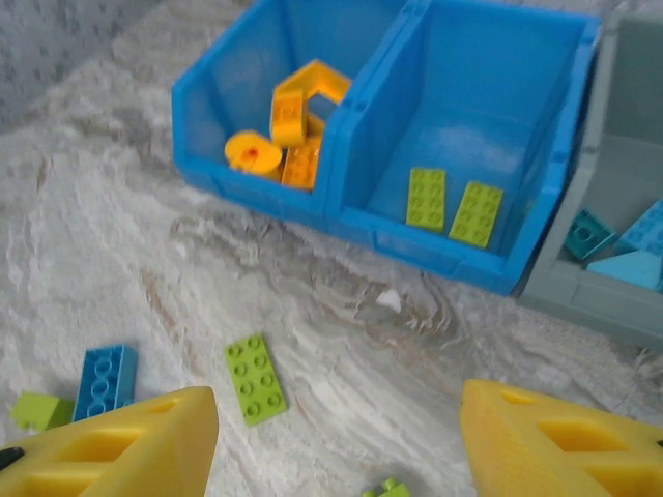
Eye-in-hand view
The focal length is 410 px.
Question: On screen, is the green lego at (x=261, y=398) positioned down or up compared with the blue bin at (x=474, y=92)?
Answer: down

Question: Which way must the blue bin at (x=474, y=92) move, left or right in the image, to line up with the gripper?
Answer: left

Question: If the robot picked up the blue bin at (x=474, y=92), would it need to carry it left or right to reach the blue brick at (x=109, y=367)?
Answer: left

Question: Pick the blue bin at (x=474, y=92) as your reference: is the green lego at (x=261, y=398) to the left or to the right in the frame?
Answer: left

Question: Measured from the blue brick at (x=109, y=367), is the blue bin at (x=474, y=92) up or down in the camera frame?
Answer: up

